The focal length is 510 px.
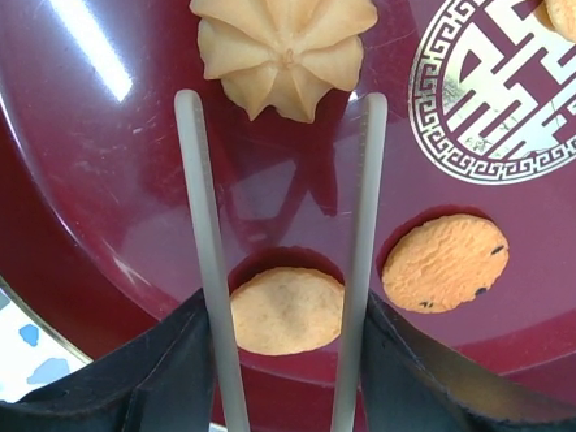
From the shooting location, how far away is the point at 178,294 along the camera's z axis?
0.17 metres

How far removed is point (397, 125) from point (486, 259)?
60 mm

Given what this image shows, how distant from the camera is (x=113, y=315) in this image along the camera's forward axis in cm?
16.2

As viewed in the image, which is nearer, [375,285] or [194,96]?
[194,96]

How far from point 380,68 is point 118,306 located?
108mm

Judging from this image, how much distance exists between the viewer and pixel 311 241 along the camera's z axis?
16.6 cm

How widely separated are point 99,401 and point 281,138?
91 mm

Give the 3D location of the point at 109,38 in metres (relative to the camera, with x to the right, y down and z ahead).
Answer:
(-0.042, -0.042, 0.122)

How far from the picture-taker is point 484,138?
0.15 metres

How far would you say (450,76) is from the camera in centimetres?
13.7

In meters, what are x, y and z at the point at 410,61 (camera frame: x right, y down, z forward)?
(0.032, -0.040, 0.134)

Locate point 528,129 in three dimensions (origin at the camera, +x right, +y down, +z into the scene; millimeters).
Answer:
(71, -25, 150)

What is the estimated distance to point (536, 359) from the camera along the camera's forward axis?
220mm

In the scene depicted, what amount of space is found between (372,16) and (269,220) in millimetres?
67

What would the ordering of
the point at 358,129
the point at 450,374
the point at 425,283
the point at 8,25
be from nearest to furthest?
the point at 450,374
the point at 8,25
the point at 358,129
the point at 425,283

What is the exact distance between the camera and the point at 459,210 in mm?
166

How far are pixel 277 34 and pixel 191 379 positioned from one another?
76mm

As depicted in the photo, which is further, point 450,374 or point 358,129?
point 358,129

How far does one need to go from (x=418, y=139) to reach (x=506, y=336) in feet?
0.35

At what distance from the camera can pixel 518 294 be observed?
194mm

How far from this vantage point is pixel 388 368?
10.2cm

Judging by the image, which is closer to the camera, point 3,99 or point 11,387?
point 3,99

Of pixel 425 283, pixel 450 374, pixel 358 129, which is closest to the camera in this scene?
pixel 450 374
